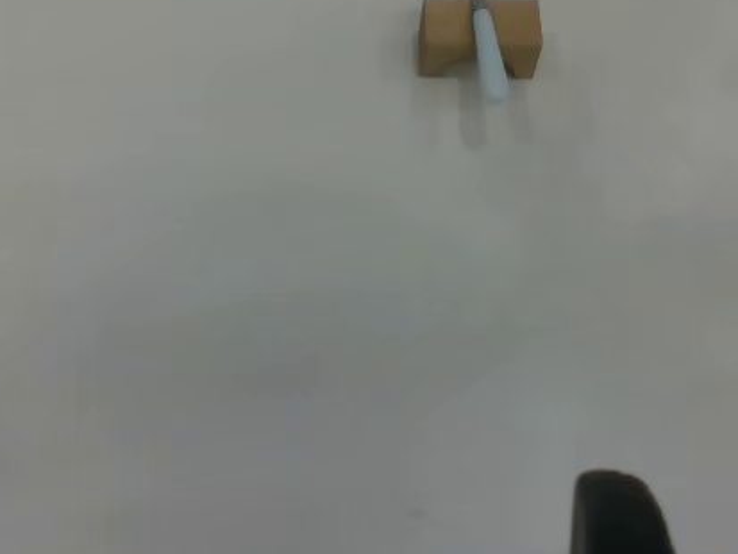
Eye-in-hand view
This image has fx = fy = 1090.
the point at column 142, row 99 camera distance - 55.8 centimeters.
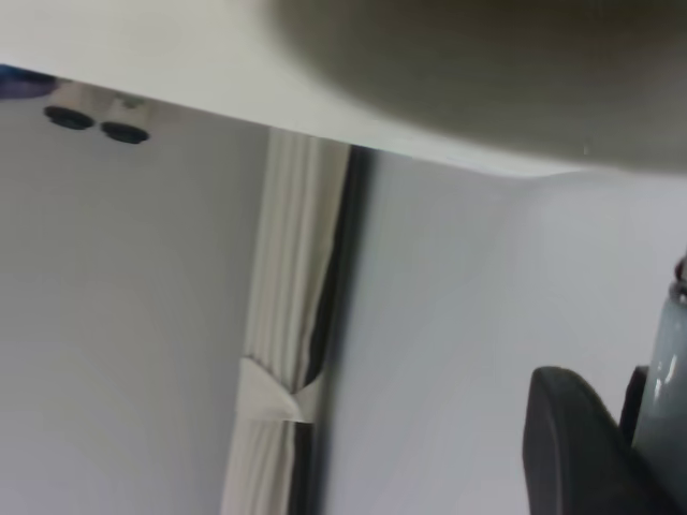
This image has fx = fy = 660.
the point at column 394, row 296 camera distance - 97.2 centimeters.
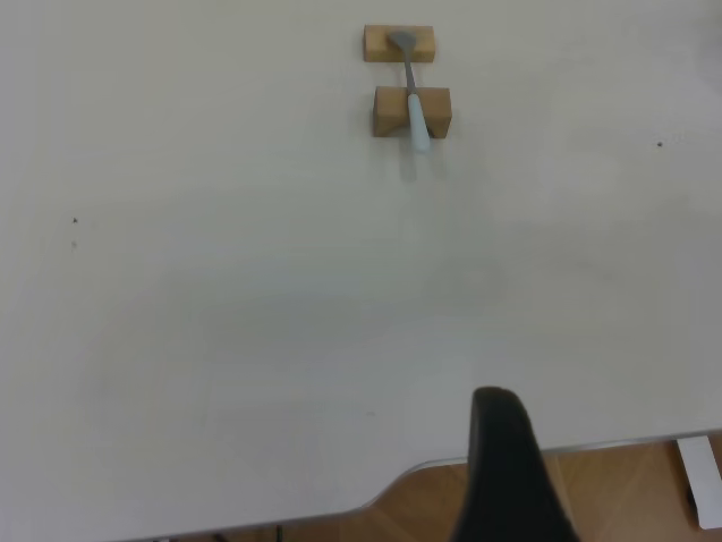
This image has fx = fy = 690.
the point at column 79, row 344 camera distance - 47.6 centimeters.
